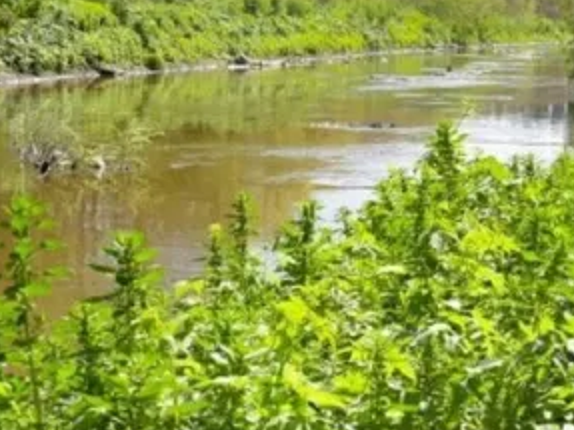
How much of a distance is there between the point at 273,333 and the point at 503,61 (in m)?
50.4

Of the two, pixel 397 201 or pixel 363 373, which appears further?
pixel 397 201

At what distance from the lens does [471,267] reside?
14.1 feet

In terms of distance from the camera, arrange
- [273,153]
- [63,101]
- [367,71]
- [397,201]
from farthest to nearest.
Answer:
1. [367,71]
2. [63,101]
3. [273,153]
4. [397,201]

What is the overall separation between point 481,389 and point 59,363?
125 cm

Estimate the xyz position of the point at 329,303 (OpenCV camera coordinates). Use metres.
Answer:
(0.17, 0.35, 4.45)

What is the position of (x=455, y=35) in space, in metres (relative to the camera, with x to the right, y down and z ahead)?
(10.64, -11.48, 68.78)

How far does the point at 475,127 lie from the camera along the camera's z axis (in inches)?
819

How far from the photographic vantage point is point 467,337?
12.6 feet

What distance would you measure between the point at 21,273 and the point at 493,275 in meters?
1.83

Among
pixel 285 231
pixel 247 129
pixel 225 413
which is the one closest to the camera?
pixel 225 413

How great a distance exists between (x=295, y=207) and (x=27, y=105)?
12346 millimetres

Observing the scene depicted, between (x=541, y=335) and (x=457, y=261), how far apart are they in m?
0.94

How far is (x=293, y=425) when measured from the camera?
278 centimetres

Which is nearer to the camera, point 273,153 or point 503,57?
point 273,153

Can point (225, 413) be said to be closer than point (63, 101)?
Yes

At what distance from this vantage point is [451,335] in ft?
12.1

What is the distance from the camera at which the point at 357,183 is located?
13784mm

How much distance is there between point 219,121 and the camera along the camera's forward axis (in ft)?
70.7

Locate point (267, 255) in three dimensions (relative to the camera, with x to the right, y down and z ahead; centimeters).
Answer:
(-17, 32, 876)

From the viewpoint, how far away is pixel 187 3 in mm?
42815

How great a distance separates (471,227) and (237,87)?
25927 mm

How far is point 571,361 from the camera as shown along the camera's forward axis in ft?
12.6
